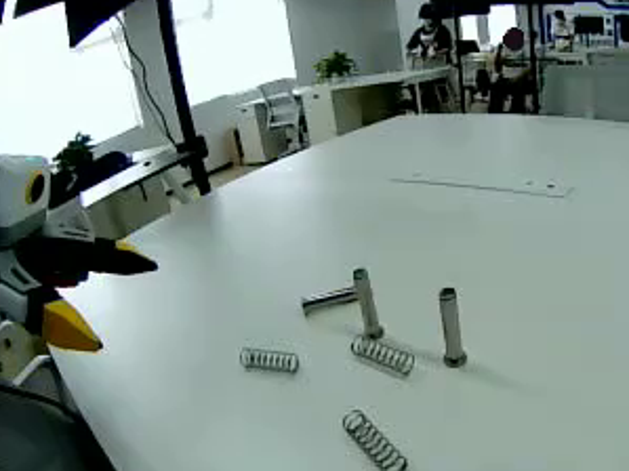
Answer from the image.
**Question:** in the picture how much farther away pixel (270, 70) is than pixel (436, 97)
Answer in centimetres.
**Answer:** 110.1

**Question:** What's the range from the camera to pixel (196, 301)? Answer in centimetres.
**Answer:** 49.4

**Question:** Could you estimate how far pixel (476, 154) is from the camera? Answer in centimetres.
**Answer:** 77.6

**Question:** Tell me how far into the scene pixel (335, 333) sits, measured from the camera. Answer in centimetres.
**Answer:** 36.4

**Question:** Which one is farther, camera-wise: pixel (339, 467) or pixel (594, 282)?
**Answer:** pixel (594, 282)

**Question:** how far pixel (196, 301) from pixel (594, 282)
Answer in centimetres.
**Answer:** 41.3

